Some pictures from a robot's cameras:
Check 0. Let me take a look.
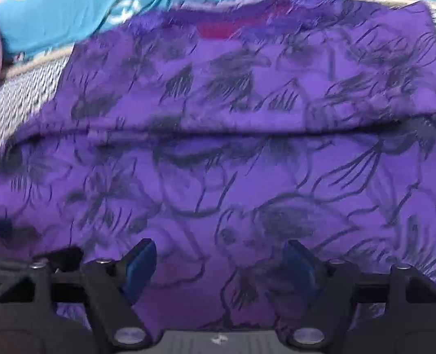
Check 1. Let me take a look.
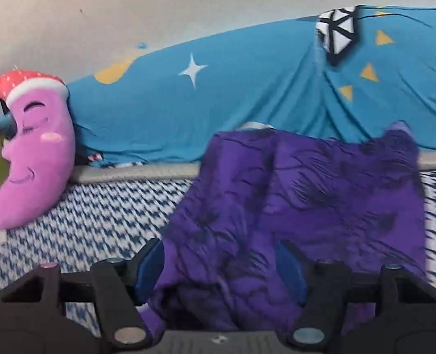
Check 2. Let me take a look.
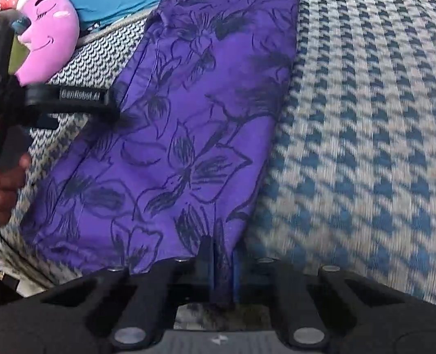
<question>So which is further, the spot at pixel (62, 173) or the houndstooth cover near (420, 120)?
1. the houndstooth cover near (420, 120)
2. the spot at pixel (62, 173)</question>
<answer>2. the spot at pixel (62, 173)</answer>
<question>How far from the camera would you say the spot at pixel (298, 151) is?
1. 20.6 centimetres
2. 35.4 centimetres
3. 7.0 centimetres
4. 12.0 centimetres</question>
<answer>1. 20.6 centimetres</answer>
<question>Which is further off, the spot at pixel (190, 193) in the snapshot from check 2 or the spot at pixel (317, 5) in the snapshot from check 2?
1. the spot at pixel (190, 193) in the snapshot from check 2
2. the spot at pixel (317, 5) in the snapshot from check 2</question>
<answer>2. the spot at pixel (317, 5) in the snapshot from check 2</answer>
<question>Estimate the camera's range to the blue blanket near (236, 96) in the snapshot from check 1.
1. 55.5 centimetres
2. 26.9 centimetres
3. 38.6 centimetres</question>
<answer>3. 38.6 centimetres</answer>
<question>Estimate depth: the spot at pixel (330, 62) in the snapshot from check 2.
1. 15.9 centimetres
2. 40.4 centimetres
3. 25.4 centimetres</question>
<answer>3. 25.4 centimetres</answer>
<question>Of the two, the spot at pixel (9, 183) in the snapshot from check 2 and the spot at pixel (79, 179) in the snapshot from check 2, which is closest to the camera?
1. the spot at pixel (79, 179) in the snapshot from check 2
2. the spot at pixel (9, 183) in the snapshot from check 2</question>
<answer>2. the spot at pixel (9, 183) in the snapshot from check 2</answer>
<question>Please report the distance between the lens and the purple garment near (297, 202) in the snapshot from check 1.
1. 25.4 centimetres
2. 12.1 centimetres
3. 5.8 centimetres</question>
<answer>1. 25.4 centimetres</answer>
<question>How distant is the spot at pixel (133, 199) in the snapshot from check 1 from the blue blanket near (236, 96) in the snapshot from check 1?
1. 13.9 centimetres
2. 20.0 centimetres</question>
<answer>2. 20.0 centimetres</answer>
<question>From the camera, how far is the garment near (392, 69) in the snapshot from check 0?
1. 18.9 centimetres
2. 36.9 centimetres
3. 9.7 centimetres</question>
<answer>1. 18.9 centimetres</answer>
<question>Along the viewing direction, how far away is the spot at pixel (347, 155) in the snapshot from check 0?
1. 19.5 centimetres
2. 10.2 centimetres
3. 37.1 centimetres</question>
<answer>1. 19.5 centimetres</answer>
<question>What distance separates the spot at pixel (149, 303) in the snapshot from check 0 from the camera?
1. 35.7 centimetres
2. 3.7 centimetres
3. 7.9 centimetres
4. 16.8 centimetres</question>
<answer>4. 16.8 centimetres</answer>
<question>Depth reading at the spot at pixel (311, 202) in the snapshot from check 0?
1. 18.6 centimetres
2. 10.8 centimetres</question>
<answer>1. 18.6 centimetres</answer>
